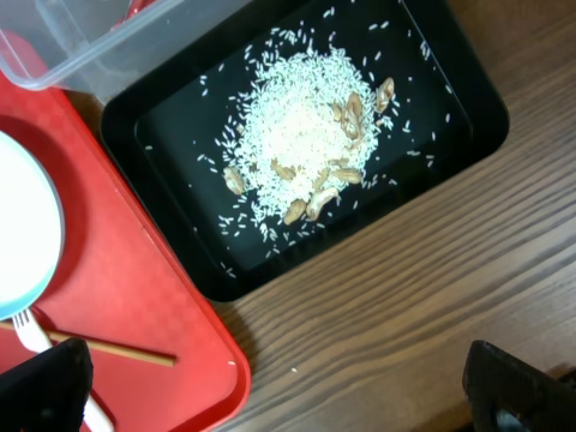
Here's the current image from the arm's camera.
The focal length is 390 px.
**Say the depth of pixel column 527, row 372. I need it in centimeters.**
7.5 cm

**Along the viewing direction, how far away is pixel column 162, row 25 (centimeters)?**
24.8 cm

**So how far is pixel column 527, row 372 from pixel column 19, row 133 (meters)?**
0.411 m

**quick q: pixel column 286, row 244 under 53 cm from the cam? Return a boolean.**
true

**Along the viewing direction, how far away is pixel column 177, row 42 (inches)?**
11.2 in

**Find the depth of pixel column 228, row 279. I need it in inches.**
13.7 in

